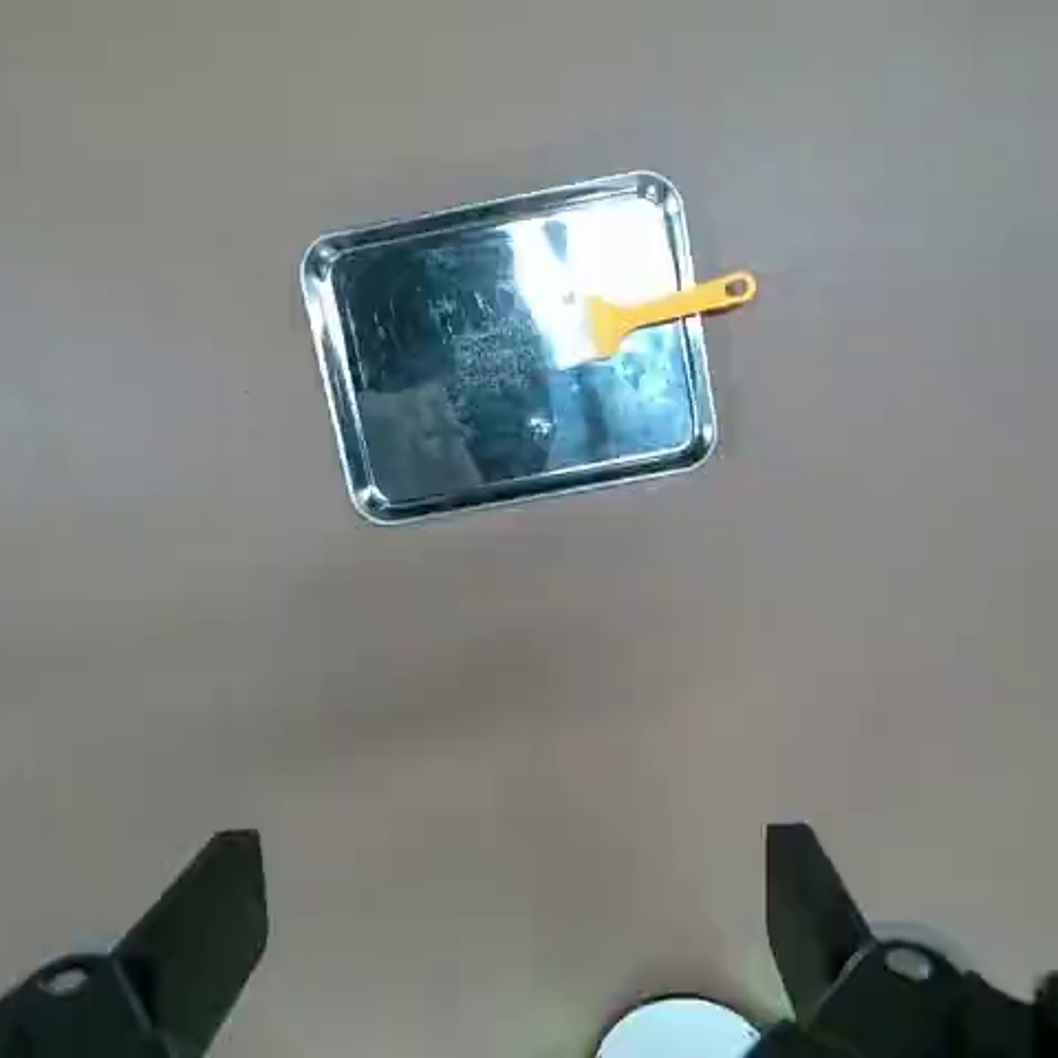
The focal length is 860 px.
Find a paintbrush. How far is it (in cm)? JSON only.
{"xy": [666, 311], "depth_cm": 58.4}
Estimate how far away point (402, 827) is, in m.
0.679
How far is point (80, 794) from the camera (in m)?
0.682
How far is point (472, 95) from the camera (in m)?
0.579
